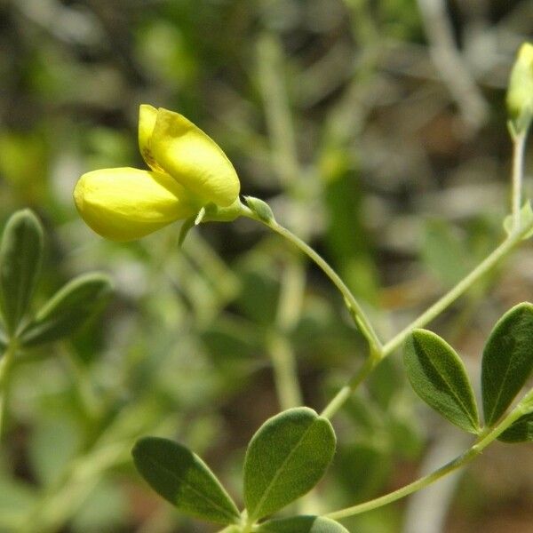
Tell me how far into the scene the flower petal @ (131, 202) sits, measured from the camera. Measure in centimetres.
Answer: Around 14.3 cm.
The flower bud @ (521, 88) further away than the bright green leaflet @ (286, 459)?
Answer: Yes.
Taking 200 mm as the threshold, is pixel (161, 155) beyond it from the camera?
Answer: No.
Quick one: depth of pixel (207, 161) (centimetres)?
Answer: Around 14.1 cm.
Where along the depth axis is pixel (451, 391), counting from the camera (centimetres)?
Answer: Around 14.2 cm.
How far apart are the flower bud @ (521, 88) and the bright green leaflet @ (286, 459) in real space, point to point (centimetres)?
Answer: Around 5.5 cm.
